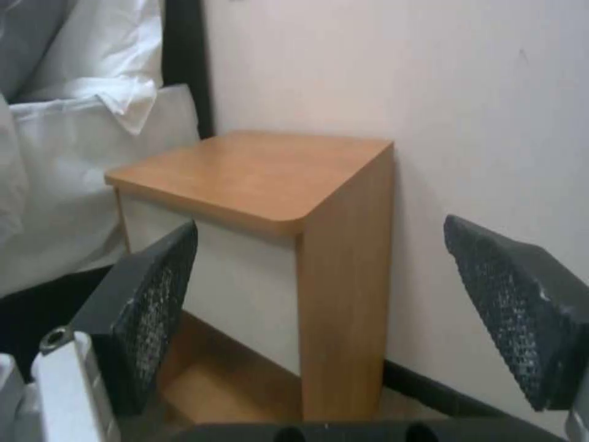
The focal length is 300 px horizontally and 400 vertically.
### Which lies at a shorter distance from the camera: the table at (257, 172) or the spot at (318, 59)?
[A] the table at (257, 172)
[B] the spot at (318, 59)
A

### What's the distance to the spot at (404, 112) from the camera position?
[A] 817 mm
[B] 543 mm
B

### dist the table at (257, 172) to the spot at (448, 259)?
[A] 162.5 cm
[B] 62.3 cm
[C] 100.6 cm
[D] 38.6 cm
D

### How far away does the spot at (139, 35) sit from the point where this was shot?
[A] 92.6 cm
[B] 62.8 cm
B

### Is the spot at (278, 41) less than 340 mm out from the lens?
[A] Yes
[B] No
B

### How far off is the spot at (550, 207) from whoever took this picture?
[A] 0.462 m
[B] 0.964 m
A

